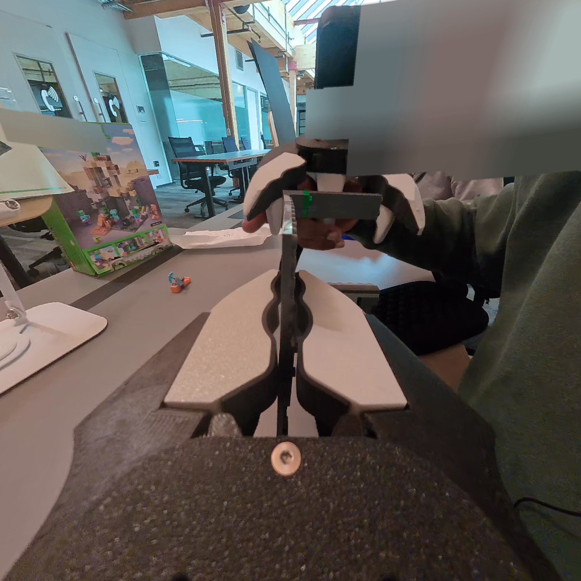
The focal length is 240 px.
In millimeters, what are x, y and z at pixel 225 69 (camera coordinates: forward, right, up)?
(4437, -1181, 4018)

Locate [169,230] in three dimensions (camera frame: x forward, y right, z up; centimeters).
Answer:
(76.7, -38.0, 19.0)

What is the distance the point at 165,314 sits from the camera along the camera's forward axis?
0.386 m

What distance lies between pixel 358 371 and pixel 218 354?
4.3 cm

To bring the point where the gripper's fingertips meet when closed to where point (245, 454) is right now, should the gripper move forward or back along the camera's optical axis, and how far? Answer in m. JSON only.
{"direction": "back", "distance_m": 0.094}

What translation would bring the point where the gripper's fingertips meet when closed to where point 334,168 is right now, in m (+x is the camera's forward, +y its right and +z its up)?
(0.079, 0.042, 0.102)

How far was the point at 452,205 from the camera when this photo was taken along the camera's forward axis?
13.25 inches

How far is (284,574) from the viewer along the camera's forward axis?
0.119 ft

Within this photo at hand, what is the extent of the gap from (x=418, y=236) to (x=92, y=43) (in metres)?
6.443

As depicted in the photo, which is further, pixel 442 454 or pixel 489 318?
pixel 489 318

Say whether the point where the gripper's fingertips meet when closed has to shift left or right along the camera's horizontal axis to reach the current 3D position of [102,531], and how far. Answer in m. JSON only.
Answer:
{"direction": "left", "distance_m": 0.029}

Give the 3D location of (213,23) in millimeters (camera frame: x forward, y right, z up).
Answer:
(4080, -1284, 4470)

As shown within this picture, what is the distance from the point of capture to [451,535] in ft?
0.132

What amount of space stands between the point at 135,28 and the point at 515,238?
7080 mm

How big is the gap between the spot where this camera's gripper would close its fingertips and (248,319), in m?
0.058

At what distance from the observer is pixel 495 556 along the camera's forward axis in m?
0.038

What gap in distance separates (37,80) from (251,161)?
3.238 meters

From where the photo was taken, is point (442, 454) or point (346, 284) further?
point (346, 284)

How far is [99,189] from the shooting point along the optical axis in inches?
18.67

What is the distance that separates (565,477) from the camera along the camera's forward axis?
135mm

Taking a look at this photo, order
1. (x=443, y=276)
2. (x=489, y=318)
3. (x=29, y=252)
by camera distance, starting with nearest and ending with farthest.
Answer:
(x=443, y=276), (x=489, y=318), (x=29, y=252)

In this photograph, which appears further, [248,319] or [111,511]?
[248,319]

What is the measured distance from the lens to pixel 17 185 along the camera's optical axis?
31.1cm

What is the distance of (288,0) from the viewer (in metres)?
4.821

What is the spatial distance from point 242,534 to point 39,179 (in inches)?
19.38

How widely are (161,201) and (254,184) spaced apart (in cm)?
513.6

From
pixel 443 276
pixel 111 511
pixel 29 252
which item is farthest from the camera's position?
pixel 29 252
